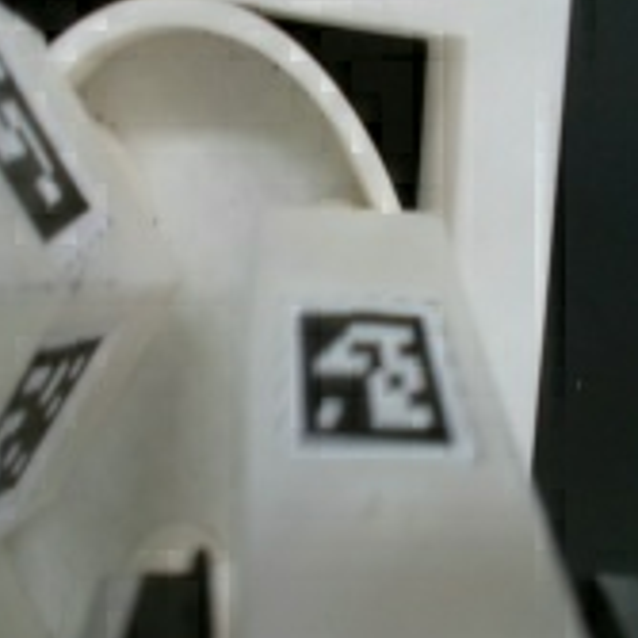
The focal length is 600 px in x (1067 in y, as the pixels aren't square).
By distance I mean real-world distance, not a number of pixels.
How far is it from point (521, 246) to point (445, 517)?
0.064 m

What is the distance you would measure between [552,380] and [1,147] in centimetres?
13.1

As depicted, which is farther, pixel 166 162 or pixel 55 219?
pixel 166 162

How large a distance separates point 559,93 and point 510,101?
0.010 meters

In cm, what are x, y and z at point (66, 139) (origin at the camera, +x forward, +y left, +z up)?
(9.7, 4.0, 1.6)

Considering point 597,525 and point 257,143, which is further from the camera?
point 597,525

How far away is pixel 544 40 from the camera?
4.61 inches

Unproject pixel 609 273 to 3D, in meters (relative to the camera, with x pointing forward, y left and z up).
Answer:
(0.155, -0.075, 0.007)

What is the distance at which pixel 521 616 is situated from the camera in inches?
2.53

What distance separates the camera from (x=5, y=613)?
13.3 cm

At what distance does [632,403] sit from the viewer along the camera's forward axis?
160 millimetres

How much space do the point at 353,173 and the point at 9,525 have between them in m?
0.074

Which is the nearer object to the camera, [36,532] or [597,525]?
[36,532]

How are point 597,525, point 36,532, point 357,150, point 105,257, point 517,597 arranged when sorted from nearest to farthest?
point 517,597 < point 105,257 < point 357,150 < point 36,532 < point 597,525

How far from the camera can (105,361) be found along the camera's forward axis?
105 mm

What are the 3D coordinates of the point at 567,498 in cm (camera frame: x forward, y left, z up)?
(16.2, -6.7, -2.7)

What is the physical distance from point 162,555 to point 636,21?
0.447 feet

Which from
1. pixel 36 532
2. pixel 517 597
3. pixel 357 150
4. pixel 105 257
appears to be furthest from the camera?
pixel 36 532

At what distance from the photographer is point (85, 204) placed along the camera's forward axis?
9.3 centimetres

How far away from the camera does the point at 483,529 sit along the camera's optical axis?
0.219 feet

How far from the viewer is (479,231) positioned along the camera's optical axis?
121mm

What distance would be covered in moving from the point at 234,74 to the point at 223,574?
66mm

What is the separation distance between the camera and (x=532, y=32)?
11.7cm
